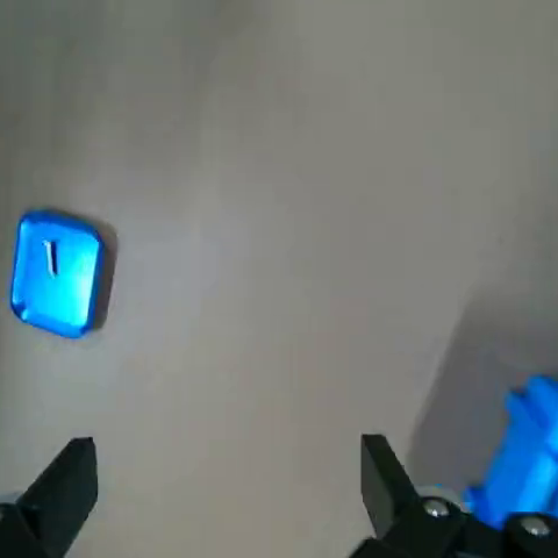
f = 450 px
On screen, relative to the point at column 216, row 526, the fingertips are higher.
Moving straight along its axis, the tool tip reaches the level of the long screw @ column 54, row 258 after 0.26m.
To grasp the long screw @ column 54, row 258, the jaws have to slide left.
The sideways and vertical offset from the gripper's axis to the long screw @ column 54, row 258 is 0.18m to the left and 0.05m up.
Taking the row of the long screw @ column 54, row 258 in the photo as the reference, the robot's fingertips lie below it.
